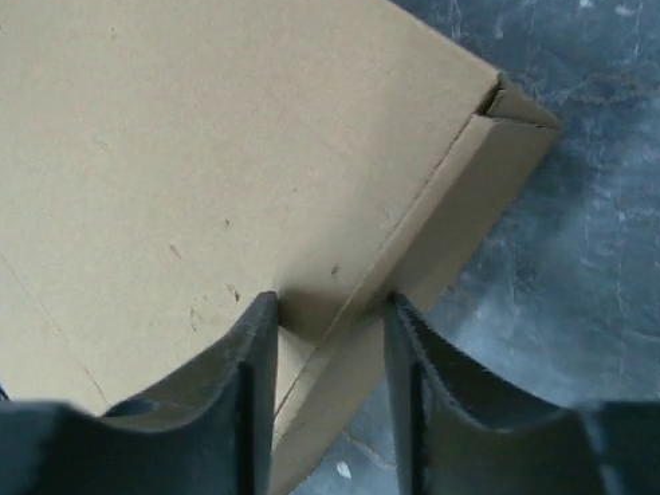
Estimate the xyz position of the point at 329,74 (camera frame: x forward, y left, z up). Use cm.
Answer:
(13.2, 0.0, 4.4)

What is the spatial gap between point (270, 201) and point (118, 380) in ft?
0.35

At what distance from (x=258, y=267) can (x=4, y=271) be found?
163mm

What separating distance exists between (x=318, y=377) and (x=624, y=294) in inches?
3.62

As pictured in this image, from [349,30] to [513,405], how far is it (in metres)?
0.10

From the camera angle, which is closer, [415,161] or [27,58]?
[415,161]

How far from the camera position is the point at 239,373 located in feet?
0.30

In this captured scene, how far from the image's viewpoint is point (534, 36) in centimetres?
15.6

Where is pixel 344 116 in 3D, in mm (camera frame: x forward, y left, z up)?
(131, -4, 33)

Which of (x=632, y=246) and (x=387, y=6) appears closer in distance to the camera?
(x=387, y=6)

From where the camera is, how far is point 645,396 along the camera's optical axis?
15.1 centimetres

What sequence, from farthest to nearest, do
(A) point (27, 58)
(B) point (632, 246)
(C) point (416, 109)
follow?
1. (A) point (27, 58)
2. (B) point (632, 246)
3. (C) point (416, 109)

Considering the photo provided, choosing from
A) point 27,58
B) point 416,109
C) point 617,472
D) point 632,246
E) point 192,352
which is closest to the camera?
point 617,472

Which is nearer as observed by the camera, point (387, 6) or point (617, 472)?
point (617, 472)

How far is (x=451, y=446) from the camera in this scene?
0.214ft

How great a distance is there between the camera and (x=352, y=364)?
16.0 centimetres

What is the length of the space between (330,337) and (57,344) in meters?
0.15

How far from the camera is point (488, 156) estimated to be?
0.12 meters

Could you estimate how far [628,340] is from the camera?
0.498 ft

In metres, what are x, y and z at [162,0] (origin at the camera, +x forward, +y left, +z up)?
(0.163, 0.052, 0.077)

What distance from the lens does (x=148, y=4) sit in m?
0.17

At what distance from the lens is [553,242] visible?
6.32 inches

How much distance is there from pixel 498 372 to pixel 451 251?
5.2 cm
